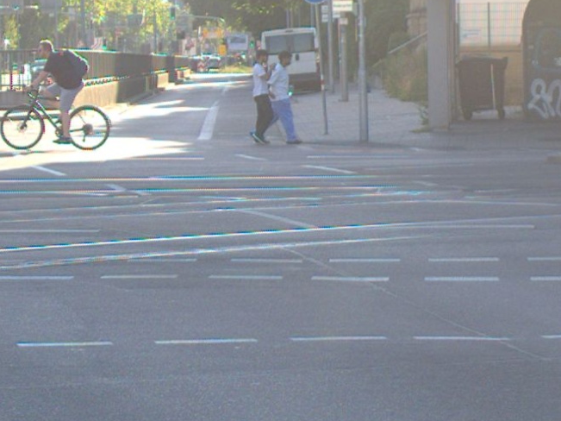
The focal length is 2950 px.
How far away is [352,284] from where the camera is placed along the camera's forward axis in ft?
62.4

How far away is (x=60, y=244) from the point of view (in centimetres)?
2283

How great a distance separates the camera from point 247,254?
2144 cm

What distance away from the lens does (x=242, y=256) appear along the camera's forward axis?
20953 mm

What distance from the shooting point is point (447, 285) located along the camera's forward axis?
1891 cm

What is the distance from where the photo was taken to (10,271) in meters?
20.2

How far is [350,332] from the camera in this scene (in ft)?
51.9

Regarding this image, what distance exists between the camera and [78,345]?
1520 centimetres

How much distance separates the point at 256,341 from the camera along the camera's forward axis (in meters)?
15.3

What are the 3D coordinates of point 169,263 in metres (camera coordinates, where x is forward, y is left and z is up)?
(20.61, 0.77, -0.37)
